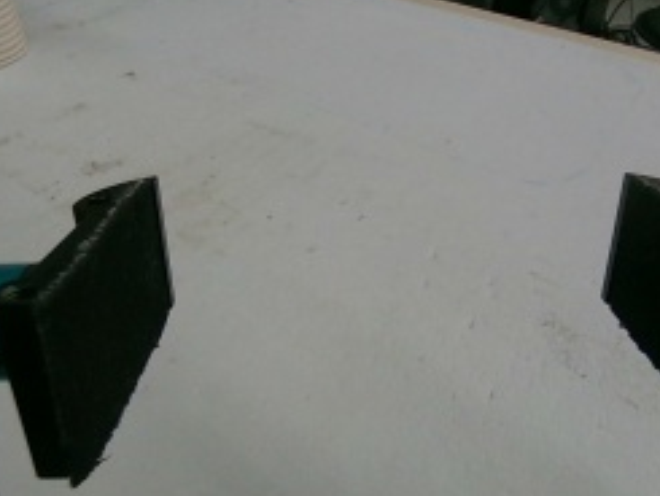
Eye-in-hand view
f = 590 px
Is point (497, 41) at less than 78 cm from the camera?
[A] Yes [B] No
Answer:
[A] Yes
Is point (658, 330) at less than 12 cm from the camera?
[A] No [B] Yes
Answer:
[B] Yes
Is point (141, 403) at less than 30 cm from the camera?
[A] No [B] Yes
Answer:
[B] Yes
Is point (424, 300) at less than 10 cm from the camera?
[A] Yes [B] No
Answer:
[B] No
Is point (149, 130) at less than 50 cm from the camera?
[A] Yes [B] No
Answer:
[A] Yes
